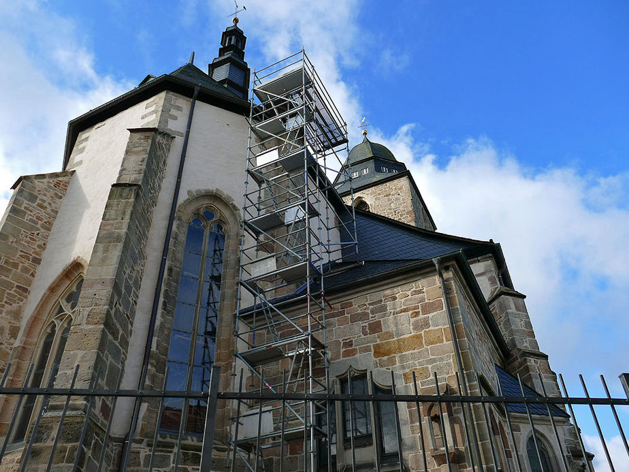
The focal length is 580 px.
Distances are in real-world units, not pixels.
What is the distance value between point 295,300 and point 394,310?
67.2 inches

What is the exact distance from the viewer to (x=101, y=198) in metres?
9.63

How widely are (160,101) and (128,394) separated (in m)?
8.68

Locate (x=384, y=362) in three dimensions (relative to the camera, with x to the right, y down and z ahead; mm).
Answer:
(976, 1745, 7977)

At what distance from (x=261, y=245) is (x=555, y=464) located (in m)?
6.14

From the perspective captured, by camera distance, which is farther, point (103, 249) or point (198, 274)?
point (198, 274)

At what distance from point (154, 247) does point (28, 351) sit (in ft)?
7.64

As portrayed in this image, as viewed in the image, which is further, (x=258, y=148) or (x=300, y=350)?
(x=258, y=148)

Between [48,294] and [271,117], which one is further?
[271,117]

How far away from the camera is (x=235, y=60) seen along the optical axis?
63.3 feet

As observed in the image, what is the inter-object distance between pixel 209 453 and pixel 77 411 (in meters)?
3.10

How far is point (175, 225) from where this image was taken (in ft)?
31.5

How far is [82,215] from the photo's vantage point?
31.5ft

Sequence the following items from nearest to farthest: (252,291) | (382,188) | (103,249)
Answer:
1. (103,249)
2. (252,291)
3. (382,188)

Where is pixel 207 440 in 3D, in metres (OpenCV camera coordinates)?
(-0.69, 1.32, 3.72)

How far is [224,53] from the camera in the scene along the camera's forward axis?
1981 cm

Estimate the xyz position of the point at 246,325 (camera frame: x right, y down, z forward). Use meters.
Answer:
(-1.12, 1.46, 9.41)

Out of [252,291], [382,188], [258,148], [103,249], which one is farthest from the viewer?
[382,188]

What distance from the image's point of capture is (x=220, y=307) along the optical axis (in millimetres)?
9375

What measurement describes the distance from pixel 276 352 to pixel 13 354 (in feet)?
12.3

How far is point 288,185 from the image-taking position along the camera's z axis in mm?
11719

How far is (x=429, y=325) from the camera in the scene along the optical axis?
7.91 meters

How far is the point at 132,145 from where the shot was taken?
9625 mm
